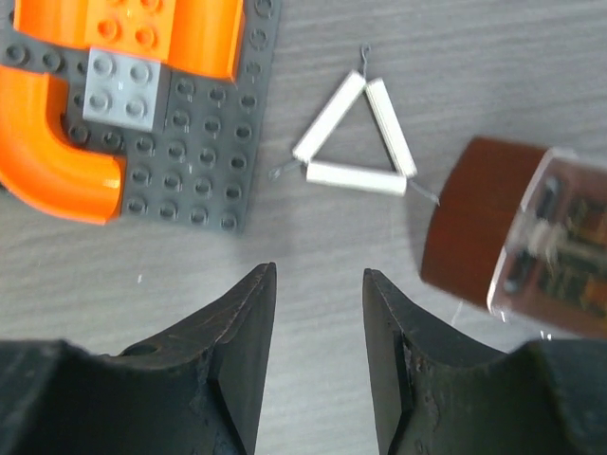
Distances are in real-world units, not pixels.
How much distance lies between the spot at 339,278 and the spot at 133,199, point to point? ~12.1 centimetres
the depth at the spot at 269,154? Roughly 23.1 centimetres from the viewpoint.
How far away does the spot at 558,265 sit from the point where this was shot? Approximately 16.4 centimetres.
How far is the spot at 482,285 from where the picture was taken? Roughly 18.8 centimetres.
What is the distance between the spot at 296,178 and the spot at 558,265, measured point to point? About 13.7 centimetres.
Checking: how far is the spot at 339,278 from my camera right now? About 24.4 centimetres from the camera.
